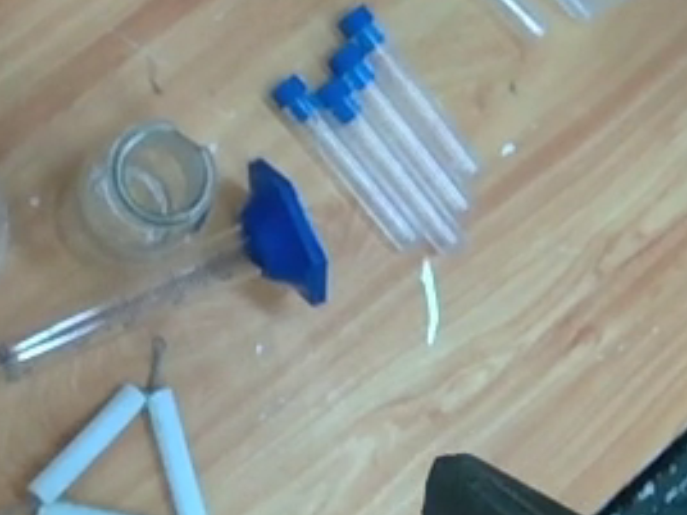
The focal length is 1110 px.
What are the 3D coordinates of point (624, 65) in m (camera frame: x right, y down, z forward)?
(0.113, -0.079, 0.502)

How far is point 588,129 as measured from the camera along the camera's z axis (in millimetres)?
493

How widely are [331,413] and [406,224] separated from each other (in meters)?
0.081

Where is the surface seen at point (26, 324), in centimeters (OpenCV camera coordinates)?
(-11.8, 2.5, 39.9)

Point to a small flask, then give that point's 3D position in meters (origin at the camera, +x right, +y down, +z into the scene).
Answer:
(144,190), at (-0.063, -0.021, 0.344)

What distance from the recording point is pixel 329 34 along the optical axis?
0.456 m

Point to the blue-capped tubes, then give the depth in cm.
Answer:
(370,131), 45.5 cm

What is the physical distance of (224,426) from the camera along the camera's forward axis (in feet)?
1.385

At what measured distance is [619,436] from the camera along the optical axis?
48.1 cm

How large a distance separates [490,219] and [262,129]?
0.101 metres

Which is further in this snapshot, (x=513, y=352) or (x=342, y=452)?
(x=513, y=352)

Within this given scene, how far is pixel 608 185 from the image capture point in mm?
493

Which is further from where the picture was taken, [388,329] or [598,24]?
[598,24]

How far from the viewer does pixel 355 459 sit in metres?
0.439

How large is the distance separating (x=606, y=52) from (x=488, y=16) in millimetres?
54

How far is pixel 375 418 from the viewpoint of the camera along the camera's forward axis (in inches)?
17.50

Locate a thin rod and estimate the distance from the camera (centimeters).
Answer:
(88, 329), 40.5 centimeters

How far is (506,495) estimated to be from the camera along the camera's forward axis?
0.417 feet

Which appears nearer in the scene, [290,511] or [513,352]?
[290,511]

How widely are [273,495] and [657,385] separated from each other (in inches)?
6.72
